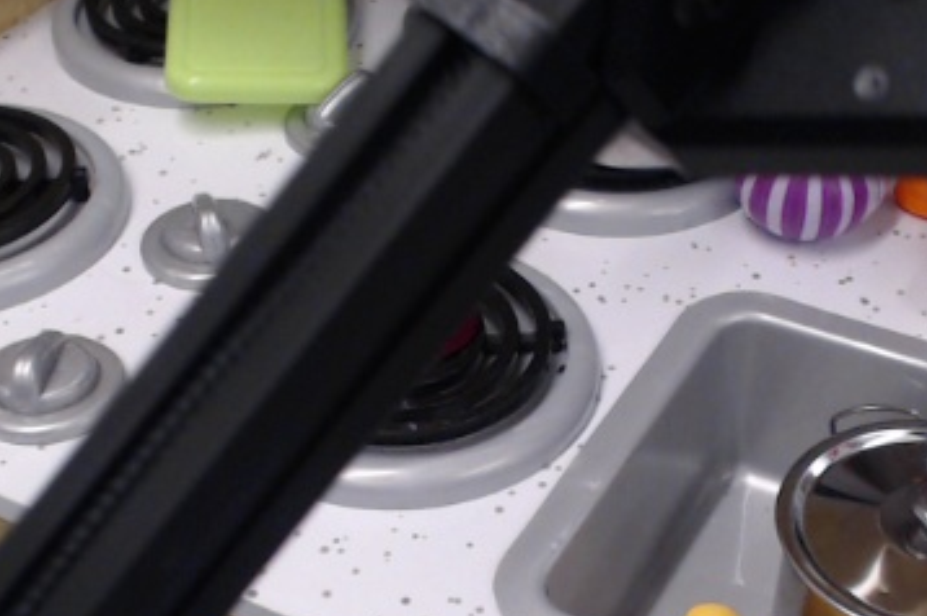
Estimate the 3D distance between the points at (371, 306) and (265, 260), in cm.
1.5
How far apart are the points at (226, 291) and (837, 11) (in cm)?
7.8
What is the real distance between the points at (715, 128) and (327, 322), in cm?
5.1
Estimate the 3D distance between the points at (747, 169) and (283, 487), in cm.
6.8
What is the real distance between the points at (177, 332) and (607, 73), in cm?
5.9
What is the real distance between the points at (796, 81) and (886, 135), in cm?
1.3
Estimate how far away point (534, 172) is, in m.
0.186
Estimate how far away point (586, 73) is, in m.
0.182
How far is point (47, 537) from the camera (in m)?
0.188
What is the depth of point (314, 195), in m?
0.185
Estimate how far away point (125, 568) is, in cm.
18.0
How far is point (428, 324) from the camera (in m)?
0.189
